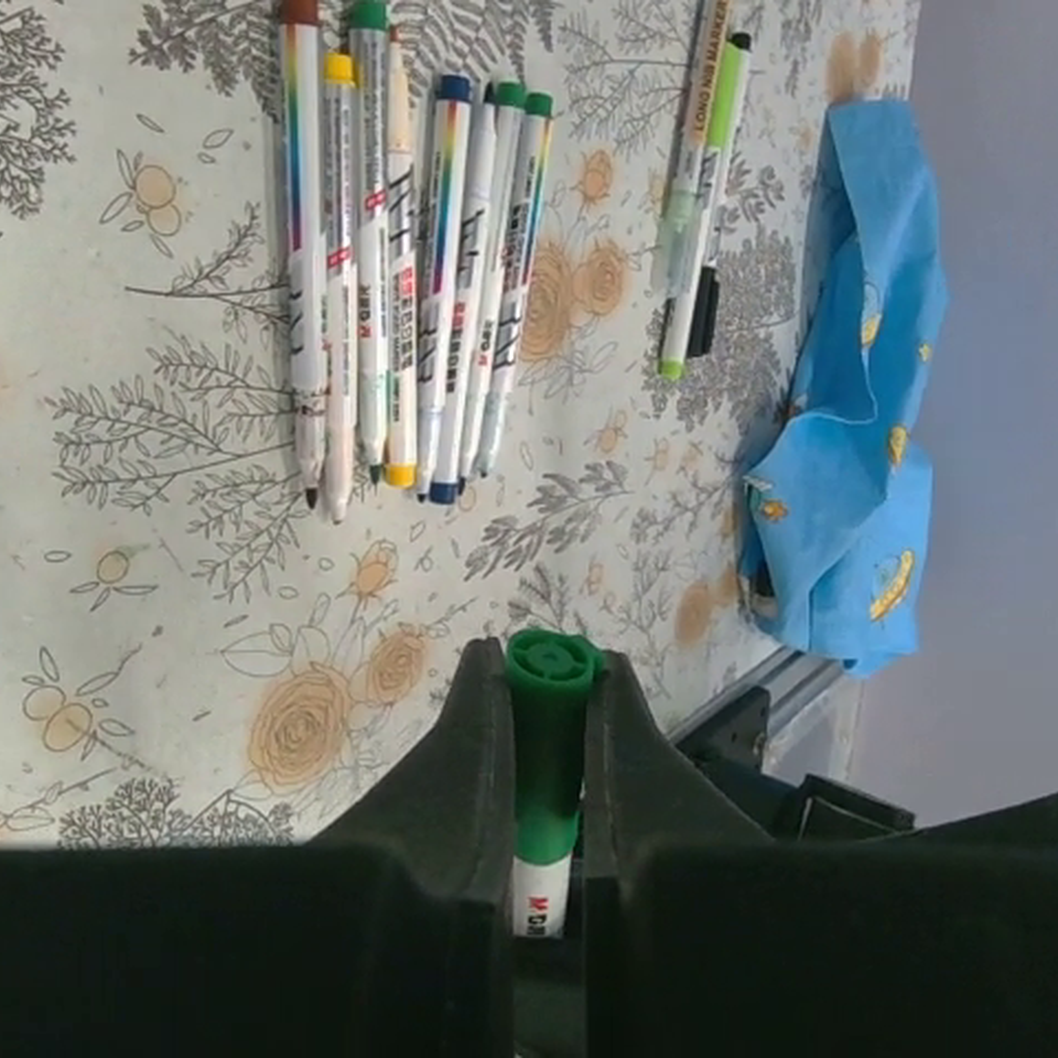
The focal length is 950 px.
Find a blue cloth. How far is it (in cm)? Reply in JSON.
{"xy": [836, 538], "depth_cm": 53.2}
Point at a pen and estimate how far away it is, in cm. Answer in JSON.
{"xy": [452, 89], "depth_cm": 28.4}
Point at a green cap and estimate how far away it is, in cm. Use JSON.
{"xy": [556, 662], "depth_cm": 12.9}
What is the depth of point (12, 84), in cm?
19.6
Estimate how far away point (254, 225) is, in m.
0.249
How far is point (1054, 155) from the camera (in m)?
0.605
